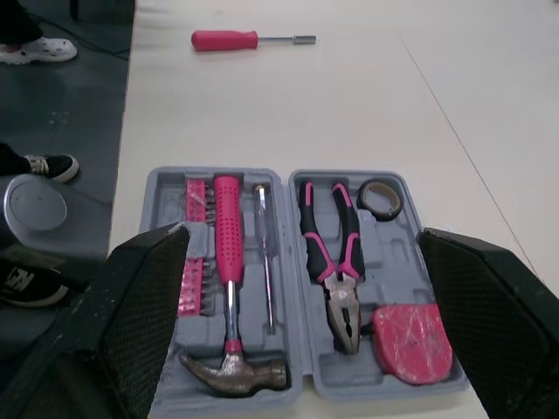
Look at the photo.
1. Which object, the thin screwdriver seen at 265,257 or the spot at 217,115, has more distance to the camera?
The spot at 217,115 is the farther one.
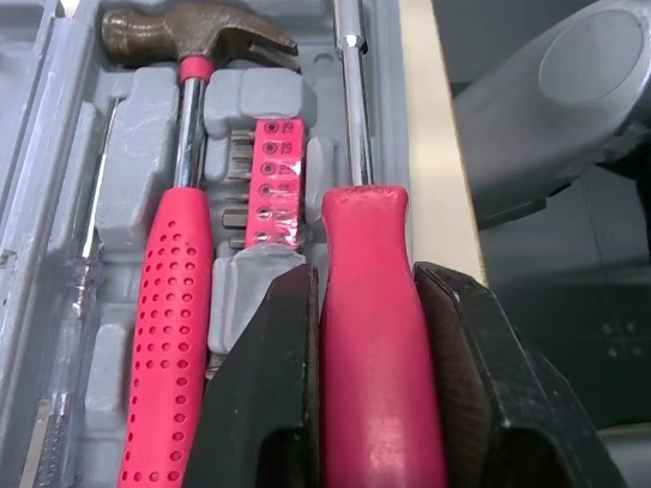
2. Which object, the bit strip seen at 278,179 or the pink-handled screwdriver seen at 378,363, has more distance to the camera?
The bit strip is the farther one.
